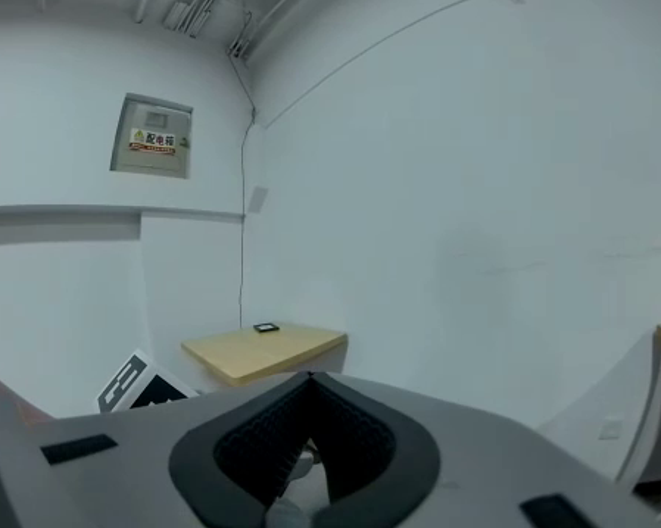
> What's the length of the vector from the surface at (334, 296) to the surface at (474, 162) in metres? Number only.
0.794
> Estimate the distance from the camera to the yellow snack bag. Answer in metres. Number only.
Not found
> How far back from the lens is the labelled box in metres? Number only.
0.956
